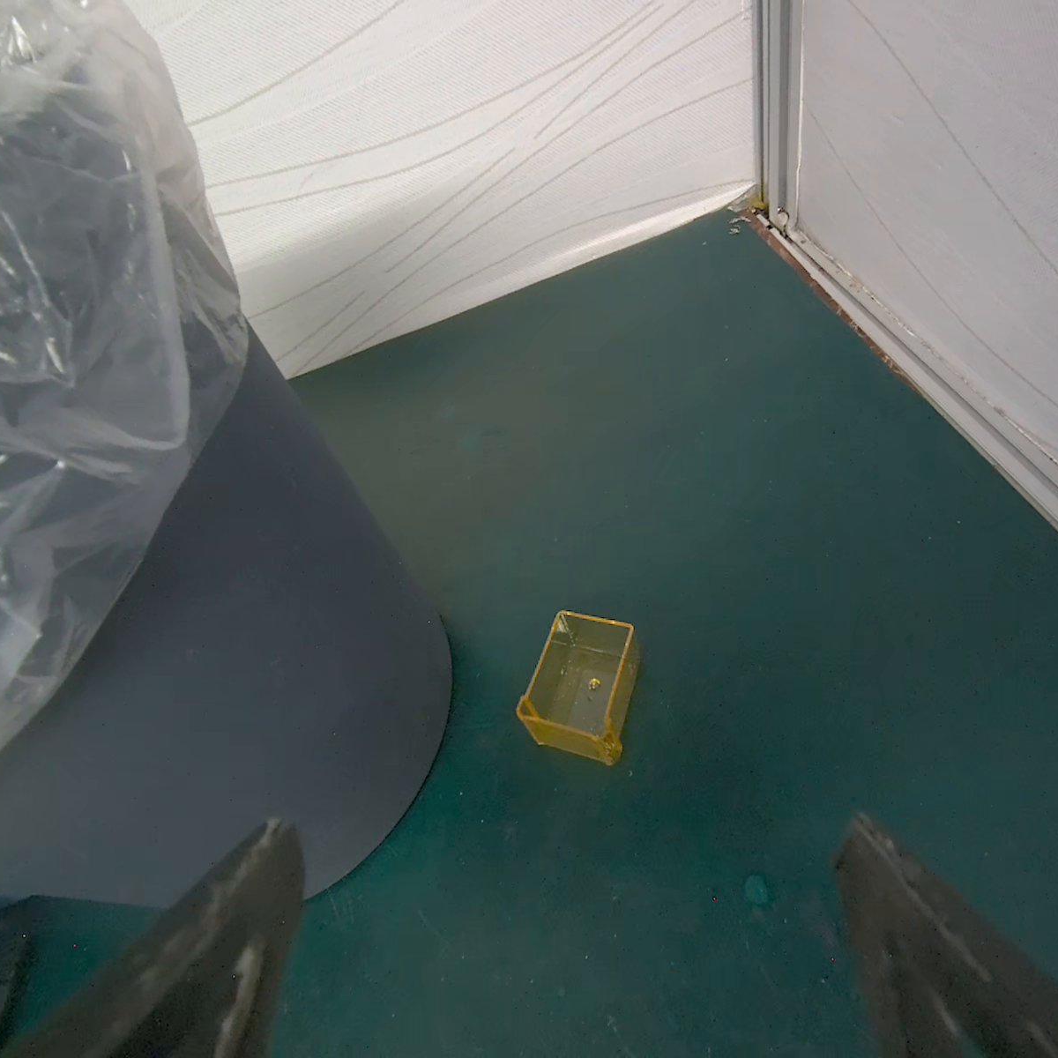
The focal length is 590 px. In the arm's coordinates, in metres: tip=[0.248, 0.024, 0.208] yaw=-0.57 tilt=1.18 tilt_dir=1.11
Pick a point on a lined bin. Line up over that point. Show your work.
Lined bin: pixel (241, 685)
Spot straight below the gripper: (685, 975)
Gap right in the picture ≈ -0.128 m
Gap up in the picture ≈ 0.065 m
Picture right, in the arm's axes = (cos(yaw), sin(yaw)) = (cos(-0.57), sin(-0.57)) = (0.842, -0.540)
Picture up, in the arm's axes = (-sin(yaw), cos(yaw)) = (0.540, 0.842)
Move = gap right × picture right + gap up × picture up = -0.128 × (0.842, -0.540) + 0.065 × (0.540, 0.842) = (-0.073, 0.124) m
Target = tip + move = (0.248, 0.024) + (-0.073, 0.124) = (0.175, 0.148) m
Length of the move = √((-0.073)² + 0.124²) = 0.144 m
Lined up before moving (within 0.02 m)? 0.144 ≥ 0.02, so no
